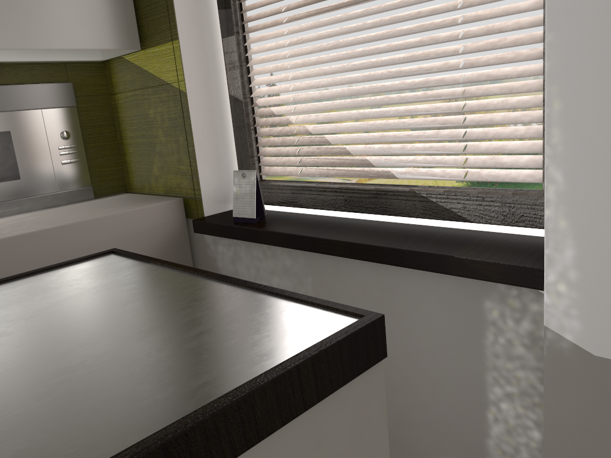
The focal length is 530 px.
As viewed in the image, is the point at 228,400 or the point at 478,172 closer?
the point at 228,400

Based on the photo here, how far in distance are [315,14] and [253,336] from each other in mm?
1274

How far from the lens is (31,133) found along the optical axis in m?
1.99

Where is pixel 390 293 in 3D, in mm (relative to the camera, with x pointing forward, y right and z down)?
(1405, 226, 172)

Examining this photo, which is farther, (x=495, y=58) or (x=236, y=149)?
(x=236, y=149)

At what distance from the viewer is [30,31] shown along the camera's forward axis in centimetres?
167

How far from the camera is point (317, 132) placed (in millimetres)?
1703

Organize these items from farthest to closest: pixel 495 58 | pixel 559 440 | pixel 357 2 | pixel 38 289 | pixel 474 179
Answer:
pixel 357 2, pixel 474 179, pixel 495 58, pixel 559 440, pixel 38 289

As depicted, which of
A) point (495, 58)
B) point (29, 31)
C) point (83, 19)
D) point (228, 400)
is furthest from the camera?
point (83, 19)

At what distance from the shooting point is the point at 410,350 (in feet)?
4.60

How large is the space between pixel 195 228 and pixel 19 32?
32.5 inches

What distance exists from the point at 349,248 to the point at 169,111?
37.2 inches

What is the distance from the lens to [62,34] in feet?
5.70

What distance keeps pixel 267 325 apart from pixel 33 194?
1.74 m

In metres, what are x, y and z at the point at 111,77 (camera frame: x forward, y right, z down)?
(2.17, -0.79, -0.62)

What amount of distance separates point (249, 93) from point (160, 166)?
467 millimetres

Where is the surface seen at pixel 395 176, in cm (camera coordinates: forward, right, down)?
(153, 26, -15)

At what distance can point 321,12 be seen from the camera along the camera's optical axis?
5.19 feet

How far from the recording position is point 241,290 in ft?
2.44

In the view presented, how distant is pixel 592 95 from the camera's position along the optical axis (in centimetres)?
86

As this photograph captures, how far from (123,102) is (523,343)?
1.74 meters

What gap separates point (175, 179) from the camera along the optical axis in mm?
2006

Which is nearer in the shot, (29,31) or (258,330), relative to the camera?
(258,330)
